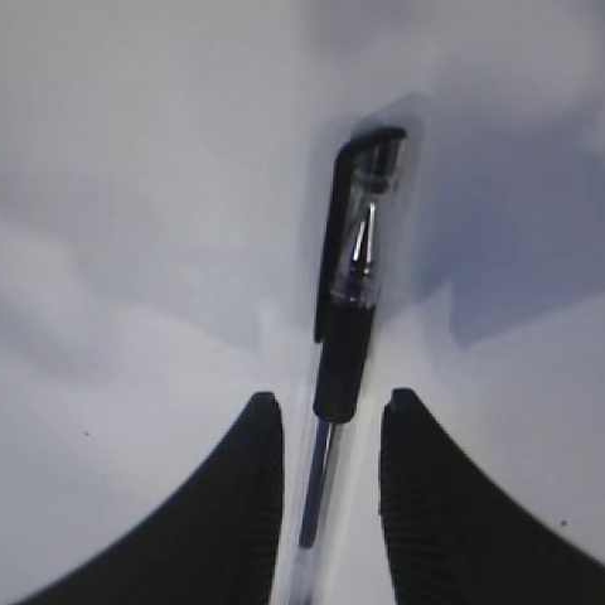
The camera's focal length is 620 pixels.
Suppose you drive the end effector forward by 0.03 meters. Would you still come up short of the barrel seen at (x=328, y=401)? Answer yes or no.
Answer: no
